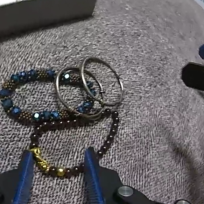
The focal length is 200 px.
Say how far pixel (58, 73) is from pixel (111, 137).
[A] 10.8 in
[B] 5.2 in
[C] 2.5 in
[D] 1.2 in
C
What is the distance between pixel (30, 8) and pixel (65, 37), measured point to point?
[A] 1.7 in
[B] 1.1 in
A
Which has the larger depth value, pixel (65, 37) or pixel (30, 8)?
[A] pixel (30, 8)
[B] pixel (65, 37)
B
which of pixel (131, 57) and pixel (58, 73) does the camera see from farther away
[A] pixel (58, 73)
[B] pixel (131, 57)
B
What's the depth of pixel (193, 159) in this frame?
[A] 3.6 in
[B] 6.6 in
[C] 1.9 in
[D] 12.0 in
B
